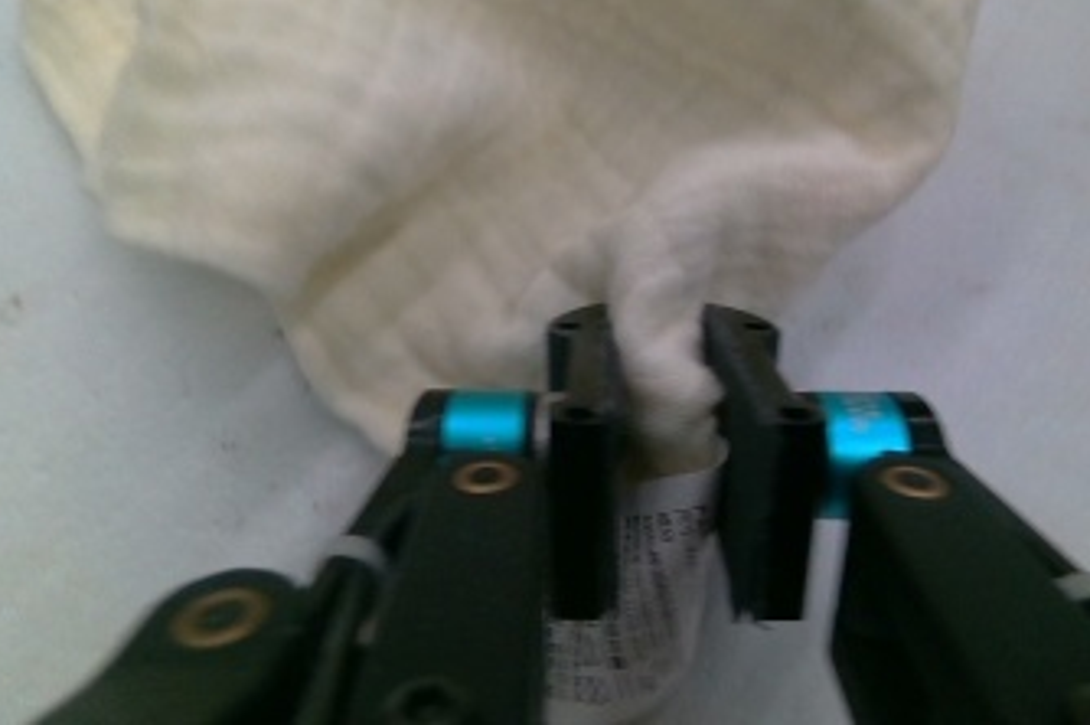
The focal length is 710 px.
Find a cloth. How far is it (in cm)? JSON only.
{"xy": [474, 135], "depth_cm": 9.9}
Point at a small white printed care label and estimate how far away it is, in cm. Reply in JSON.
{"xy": [618, 658], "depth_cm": 8.3}
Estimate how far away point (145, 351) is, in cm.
11.7
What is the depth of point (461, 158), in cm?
9.9
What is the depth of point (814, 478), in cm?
7.3
